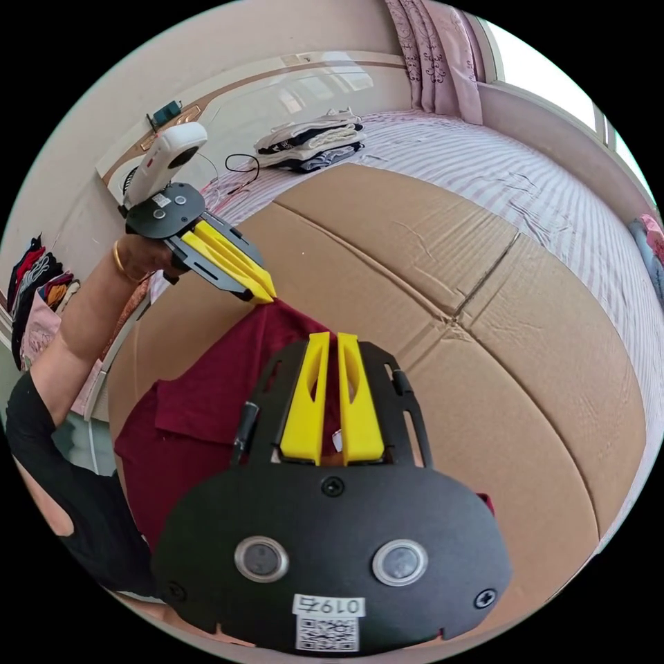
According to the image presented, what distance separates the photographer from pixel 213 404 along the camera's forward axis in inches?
9.23

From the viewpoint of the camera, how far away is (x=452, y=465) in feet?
0.505

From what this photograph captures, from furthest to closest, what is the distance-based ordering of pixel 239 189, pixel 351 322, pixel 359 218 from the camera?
pixel 239 189 → pixel 359 218 → pixel 351 322

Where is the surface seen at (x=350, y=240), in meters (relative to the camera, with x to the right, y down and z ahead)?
(0.032, -0.169, 0.315)

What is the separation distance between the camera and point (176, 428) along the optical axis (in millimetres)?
228

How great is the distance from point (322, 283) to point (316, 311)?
0.049m

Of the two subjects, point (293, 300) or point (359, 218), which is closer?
point (293, 300)

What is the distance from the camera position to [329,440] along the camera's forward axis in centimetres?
18.7

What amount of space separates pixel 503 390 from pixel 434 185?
0.456m

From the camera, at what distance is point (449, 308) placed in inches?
8.76

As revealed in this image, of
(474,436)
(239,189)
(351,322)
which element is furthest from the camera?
(239,189)

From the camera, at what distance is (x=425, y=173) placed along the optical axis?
40.7 cm

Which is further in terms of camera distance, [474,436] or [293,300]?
[293,300]

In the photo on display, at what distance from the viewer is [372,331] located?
23.8 cm

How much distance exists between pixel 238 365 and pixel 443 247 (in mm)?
354

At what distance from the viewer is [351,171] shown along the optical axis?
1.464 feet

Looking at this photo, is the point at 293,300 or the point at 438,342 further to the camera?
the point at 293,300

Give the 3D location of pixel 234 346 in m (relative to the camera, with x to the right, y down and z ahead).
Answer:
(-0.138, 0.013, 0.256)

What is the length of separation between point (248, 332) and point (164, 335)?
0.281 meters

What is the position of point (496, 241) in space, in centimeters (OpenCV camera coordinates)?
(28.6, -16.5, 24.1)

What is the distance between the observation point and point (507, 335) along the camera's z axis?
0.615 feet

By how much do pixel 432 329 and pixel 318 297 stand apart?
162mm

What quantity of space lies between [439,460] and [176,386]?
1.274 ft
